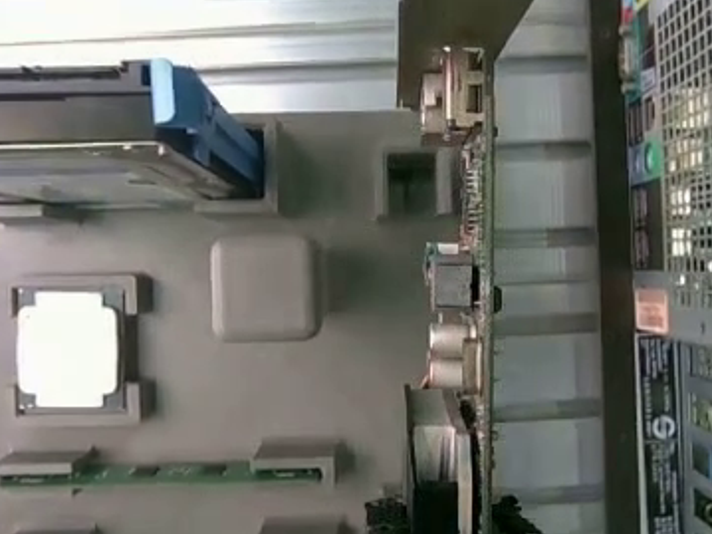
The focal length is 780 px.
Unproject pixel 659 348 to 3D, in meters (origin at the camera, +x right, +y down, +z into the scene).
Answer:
(0.134, 0.036, 0.334)

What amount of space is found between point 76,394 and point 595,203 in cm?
23.9

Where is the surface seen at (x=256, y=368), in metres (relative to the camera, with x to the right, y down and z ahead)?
(-0.044, 0.046, 0.354)

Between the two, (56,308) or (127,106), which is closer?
(127,106)

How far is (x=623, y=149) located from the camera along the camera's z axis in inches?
13.15

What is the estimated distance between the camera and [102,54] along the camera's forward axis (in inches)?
14.43

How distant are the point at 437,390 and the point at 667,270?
0.18m

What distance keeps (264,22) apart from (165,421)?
186mm

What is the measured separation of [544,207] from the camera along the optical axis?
354mm

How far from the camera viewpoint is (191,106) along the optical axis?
205 mm

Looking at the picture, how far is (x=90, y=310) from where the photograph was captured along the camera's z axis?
0.34m

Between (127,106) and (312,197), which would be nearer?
(127,106)

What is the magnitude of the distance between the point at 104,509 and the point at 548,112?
0.882ft

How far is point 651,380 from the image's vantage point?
334 millimetres

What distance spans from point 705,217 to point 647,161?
0.06 m

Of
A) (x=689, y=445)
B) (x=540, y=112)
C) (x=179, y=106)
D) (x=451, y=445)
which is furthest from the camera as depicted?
(x=540, y=112)

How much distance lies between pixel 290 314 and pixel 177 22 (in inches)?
8.14

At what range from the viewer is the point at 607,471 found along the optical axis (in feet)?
1.11

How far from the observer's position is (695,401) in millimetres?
319

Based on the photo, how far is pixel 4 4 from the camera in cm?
36.9

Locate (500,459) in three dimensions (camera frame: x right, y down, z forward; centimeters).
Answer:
(6.7, 8.9, 35.4)

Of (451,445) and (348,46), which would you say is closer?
(451,445)

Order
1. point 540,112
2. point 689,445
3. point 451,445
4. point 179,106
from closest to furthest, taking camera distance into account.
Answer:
point 451,445
point 179,106
point 689,445
point 540,112
